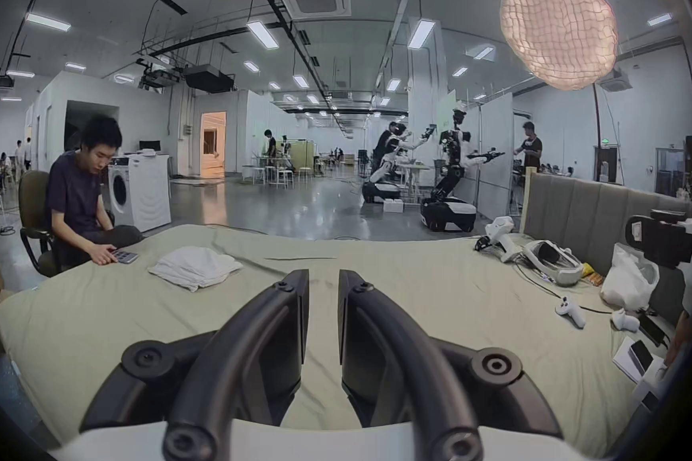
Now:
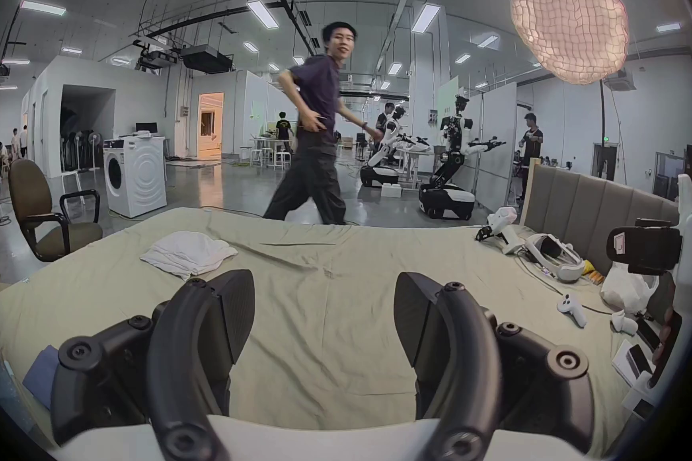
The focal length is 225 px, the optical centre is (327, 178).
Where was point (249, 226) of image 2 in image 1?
[253, 242]
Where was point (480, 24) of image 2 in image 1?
[476, 36]
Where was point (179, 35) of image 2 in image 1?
[181, 55]
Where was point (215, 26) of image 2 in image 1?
[216, 46]
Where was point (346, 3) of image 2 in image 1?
[344, 22]
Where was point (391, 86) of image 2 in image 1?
[391, 102]
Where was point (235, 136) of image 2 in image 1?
[238, 155]
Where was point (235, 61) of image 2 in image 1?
[236, 80]
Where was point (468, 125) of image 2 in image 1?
[466, 138]
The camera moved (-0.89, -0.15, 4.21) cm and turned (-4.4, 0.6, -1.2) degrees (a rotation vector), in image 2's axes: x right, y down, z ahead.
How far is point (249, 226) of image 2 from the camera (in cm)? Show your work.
Same point in image 1: (253, 242)
Lens distortion: small
Without the rotation = (253, 242) rotated by (4.4, -0.6, 1.2) degrees = (251, 222)
Disparity in y = 222 - 226 = -4 px, too small to triangulate
Estimated depth ≈ 92.0 cm
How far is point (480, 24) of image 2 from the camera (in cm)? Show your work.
Same point in image 1: (476, 36)
Lens distortion: too large to triangulate
Estimated depth ≈ 465.2 cm
